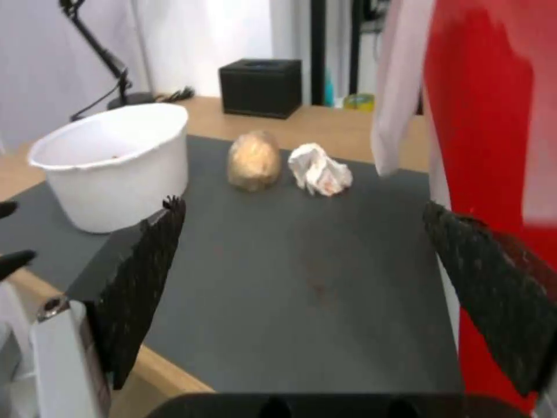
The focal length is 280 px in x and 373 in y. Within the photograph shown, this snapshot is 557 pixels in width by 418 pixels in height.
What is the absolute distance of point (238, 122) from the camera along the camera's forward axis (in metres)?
0.754

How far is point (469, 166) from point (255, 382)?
0.695 feet

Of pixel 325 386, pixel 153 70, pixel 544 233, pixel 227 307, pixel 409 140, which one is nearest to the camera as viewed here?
pixel 544 233

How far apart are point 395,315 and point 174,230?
0.256 metres

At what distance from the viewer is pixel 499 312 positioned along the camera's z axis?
0.082 metres

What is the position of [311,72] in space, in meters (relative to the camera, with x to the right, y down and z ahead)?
(0.109, -0.331, 0.924)

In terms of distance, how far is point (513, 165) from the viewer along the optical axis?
0.134m

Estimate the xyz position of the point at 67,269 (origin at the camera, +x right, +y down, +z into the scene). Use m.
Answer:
(-0.290, 0.064, 0.385)

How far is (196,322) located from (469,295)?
0.902ft

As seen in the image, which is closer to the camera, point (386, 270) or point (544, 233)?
point (544, 233)

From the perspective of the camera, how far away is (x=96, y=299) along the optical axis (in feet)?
0.235

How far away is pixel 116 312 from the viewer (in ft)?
0.253

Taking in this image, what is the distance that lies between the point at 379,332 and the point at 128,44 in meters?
1.111

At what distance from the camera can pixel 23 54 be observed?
1007 mm

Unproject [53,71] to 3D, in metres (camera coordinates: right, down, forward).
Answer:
(-0.875, -0.395, 1.092)

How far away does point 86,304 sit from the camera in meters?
0.071

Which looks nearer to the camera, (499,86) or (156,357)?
(499,86)

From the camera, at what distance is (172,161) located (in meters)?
0.431

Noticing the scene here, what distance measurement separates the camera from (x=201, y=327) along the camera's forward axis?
306 millimetres

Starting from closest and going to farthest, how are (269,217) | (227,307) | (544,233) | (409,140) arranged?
1. (544,233)
2. (227,307)
3. (269,217)
4. (409,140)

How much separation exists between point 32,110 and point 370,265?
50.27 inches

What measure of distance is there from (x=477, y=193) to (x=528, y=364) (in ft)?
0.343

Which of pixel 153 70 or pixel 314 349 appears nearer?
pixel 314 349
